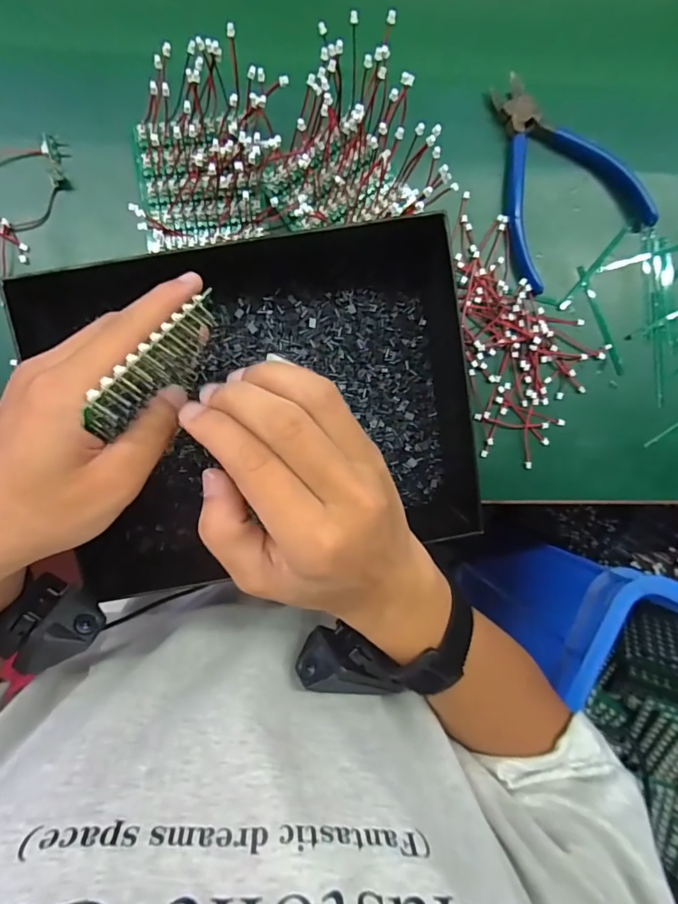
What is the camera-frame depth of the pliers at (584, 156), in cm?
33.7
